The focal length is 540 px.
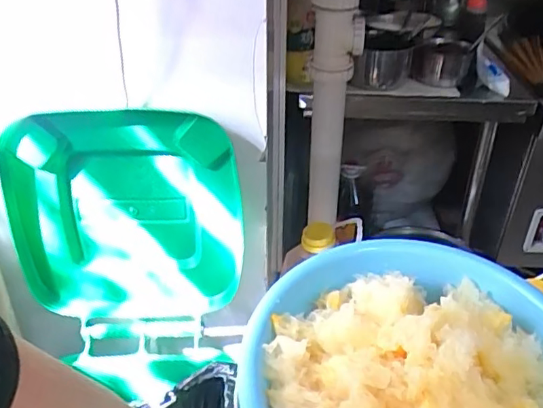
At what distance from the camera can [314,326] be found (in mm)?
537

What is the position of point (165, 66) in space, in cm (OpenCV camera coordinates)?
(-17.2, -22.4, 89.8)

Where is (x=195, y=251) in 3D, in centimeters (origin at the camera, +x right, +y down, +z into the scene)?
(-13.2, 8.3, 95.9)

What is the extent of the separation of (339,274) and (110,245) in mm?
496

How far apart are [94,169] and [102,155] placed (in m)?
0.03

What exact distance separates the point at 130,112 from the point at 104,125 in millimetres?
50

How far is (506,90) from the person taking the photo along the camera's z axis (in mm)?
1495

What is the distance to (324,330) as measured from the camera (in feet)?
1.74

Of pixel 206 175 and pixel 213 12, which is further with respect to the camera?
pixel 206 175

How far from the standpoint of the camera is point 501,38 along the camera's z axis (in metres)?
2.08

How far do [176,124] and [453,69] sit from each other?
3.376 feet

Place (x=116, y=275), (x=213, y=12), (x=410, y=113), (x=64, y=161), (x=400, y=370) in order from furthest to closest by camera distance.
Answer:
(x=410, y=113) > (x=116, y=275) > (x=64, y=161) > (x=213, y=12) > (x=400, y=370)

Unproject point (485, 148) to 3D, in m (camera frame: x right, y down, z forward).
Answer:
(0.648, -0.168, 1.610)

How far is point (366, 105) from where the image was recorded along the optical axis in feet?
4.14

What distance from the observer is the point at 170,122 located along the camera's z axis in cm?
82.1

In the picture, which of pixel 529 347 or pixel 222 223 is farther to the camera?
pixel 222 223

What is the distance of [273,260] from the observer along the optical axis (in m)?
1.03

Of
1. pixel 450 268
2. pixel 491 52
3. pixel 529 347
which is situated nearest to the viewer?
pixel 529 347

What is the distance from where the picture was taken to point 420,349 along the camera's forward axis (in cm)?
49.6

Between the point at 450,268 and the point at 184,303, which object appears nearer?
the point at 450,268

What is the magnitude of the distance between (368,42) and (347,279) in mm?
736

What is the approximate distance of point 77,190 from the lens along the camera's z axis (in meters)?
0.90

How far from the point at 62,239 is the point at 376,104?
74.2cm
